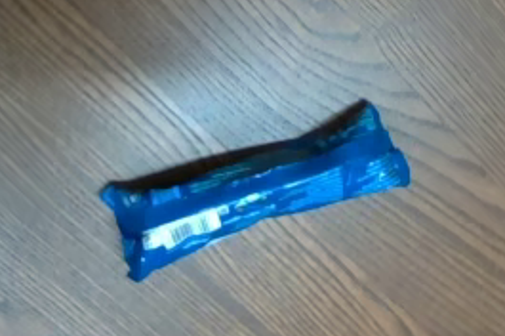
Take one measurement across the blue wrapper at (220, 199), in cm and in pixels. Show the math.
Real size ≈ 18.3 cm
Edges: (120, 234), (390, 141)
Apparent size = √((390 − 120)² + (234 − 141)²) = 286 px
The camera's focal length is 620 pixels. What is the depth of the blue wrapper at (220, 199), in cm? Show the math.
Distance = focal length × real size / apparent size = 620 × 18.3 / 286 = 39.7 cm
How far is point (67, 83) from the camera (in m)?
0.383
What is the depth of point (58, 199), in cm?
38.8
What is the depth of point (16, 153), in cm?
37.9
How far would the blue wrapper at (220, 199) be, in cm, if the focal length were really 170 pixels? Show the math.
Distance = focal length × real size / apparent size = 170 × 18.3 / 286 = 10.9 cm
